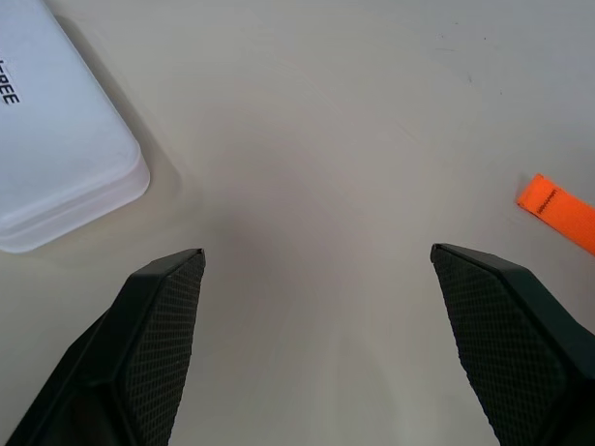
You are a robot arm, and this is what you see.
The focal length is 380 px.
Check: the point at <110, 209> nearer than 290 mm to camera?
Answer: Yes.
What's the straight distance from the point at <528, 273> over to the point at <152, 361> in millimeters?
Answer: 71 mm.
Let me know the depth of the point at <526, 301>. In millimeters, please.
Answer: 66 mm.
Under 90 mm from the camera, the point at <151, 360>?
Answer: Yes.
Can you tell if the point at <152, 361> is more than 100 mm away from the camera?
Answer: No.
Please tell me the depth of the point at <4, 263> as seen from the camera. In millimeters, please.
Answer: 170 mm.
